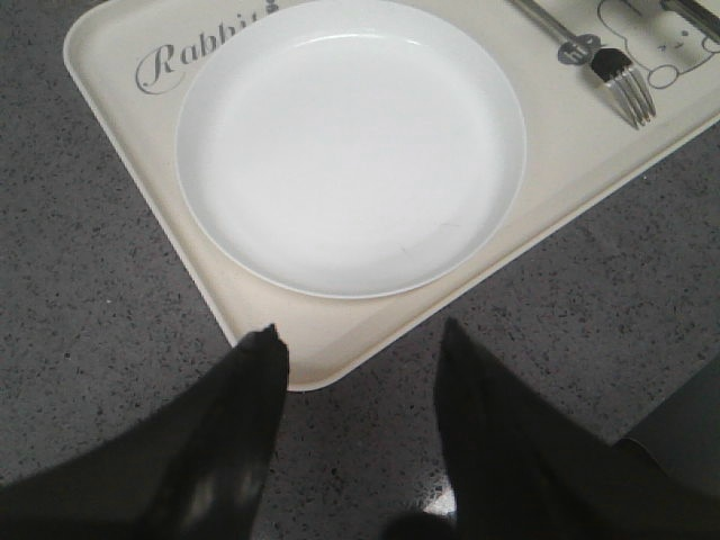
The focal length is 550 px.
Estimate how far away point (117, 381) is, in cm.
26.2
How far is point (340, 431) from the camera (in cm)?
25.3
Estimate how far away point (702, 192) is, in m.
0.302
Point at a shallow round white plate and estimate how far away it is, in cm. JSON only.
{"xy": [351, 132], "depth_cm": 31.4}
